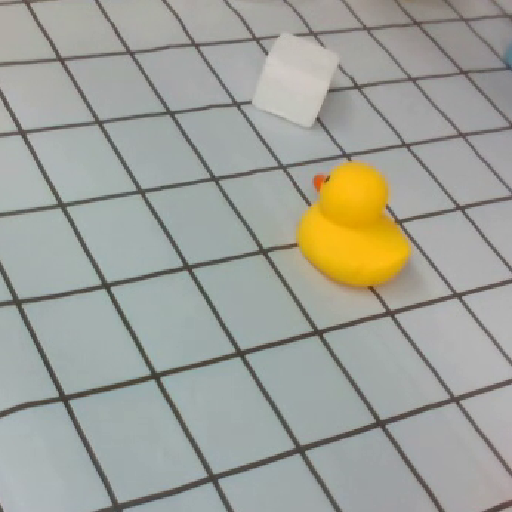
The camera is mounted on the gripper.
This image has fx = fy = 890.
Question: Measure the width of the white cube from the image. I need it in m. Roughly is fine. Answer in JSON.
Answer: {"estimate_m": 0.04}

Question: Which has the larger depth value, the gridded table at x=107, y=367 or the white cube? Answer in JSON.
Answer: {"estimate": "white cube"}

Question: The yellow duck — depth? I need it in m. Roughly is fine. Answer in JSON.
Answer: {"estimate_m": 0.39}

